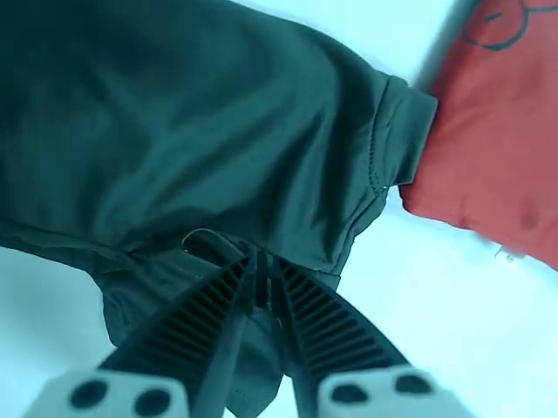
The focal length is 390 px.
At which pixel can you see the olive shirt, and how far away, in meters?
(192, 140), 0.209 meters

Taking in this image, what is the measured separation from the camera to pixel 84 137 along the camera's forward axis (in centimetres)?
20.9

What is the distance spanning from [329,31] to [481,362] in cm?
21.9

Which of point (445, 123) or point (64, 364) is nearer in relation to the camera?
point (445, 123)

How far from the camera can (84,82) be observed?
20.1 centimetres

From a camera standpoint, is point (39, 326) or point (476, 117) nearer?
point (476, 117)

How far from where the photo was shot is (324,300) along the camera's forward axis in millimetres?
106

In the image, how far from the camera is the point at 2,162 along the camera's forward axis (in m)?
0.212

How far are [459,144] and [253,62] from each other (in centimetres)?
10.8

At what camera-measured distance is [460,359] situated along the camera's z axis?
250 mm

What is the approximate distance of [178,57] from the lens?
19.8cm

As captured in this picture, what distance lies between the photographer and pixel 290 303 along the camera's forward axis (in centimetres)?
10.6

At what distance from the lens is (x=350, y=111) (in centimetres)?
19.9

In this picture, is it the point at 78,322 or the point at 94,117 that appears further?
the point at 78,322

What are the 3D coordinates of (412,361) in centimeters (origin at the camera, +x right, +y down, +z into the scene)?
(7.9, 9.7, 25.1)

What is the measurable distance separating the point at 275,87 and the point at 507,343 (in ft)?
0.690

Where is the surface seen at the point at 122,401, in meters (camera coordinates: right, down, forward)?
(-0.029, 0.034, 0.069)

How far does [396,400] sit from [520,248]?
17.2cm
